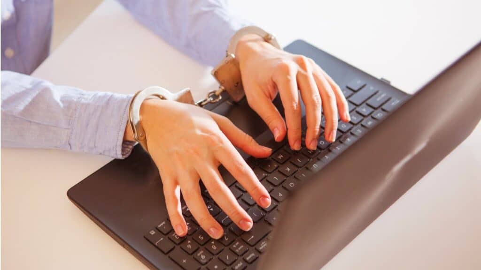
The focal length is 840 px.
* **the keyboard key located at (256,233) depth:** 0.894 m
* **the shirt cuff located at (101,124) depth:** 1.024 m
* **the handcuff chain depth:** 1.072 m
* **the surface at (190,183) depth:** 0.936 m
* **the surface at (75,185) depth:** 0.973 m
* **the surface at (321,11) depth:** 1.259 m
